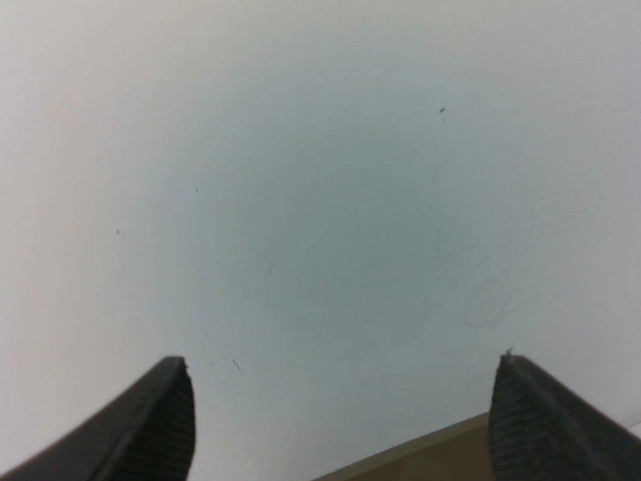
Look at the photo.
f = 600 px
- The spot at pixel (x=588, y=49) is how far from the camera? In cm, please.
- 52.9 cm.
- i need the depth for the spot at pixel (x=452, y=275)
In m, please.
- 0.551 m.
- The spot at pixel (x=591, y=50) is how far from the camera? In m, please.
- 0.531 m.
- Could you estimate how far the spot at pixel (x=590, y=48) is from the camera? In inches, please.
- 20.8 in.
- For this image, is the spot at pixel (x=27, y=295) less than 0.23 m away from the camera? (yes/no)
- No.
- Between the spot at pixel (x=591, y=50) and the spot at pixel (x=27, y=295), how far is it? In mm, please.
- 497 mm.
